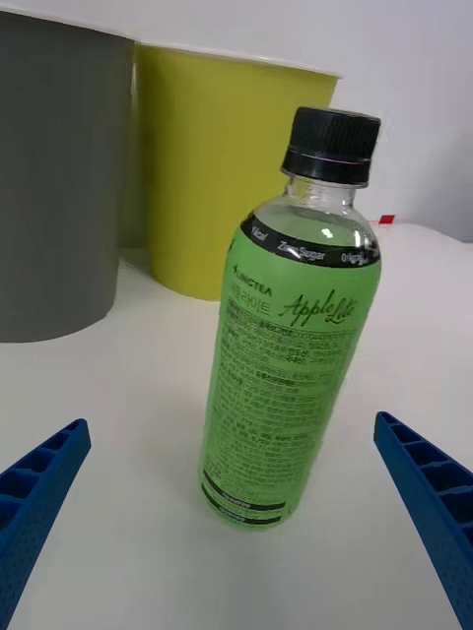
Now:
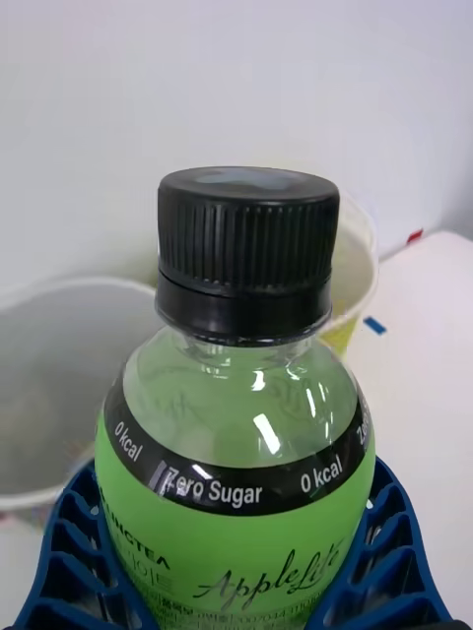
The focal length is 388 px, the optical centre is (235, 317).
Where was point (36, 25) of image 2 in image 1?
out of view
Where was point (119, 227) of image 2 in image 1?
[106, 9]
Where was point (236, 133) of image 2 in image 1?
out of view
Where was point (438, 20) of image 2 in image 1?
out of view
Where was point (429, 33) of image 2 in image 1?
out of view
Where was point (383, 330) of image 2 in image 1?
hidden
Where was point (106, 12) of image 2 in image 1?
out of view
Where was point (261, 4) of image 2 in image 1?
out of view
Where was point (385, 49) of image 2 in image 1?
out of view
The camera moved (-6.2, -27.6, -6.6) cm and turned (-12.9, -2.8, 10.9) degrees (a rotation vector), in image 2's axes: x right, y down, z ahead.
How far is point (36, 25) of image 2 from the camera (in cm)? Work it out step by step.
In image 1: out of view, so can't triangulate
Depth by eye: about 27.6 cm
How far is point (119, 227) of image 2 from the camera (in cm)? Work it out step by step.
In image 1: (106, 9)
Lens distortion: small
Corrected for the turn = (106, 9) rotated by (12.9, 2.8, -10.9) degrees = (22, -119)
Disparity in y = -119 - 227 = -346 px
Pixels from centre = -119 - 317 = -436 px
Depth = (focal length * move down - pixels from centre * move ahead) / disparity = (388 * (-27.6) - (-436) * (-6.6)) / (-346) = (-10708.8 - 2877.6) / (-346) = -13586.4 / (-346) = 39.3 cm
